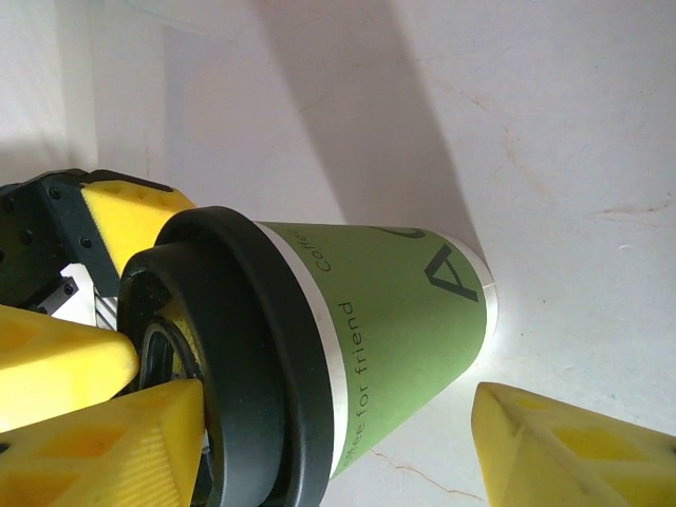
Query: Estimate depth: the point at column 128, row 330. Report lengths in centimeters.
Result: Somewhere near 12.0cm.
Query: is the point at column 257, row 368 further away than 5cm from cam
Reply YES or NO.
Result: YES
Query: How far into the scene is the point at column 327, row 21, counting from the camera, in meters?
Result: It's about 0.216m away.
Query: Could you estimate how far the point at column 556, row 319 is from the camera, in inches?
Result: 5.8in, roughly.
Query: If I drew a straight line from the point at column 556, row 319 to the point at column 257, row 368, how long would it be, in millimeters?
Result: ~115mm
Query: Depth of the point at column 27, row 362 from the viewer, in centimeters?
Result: It's 10.1cm away.
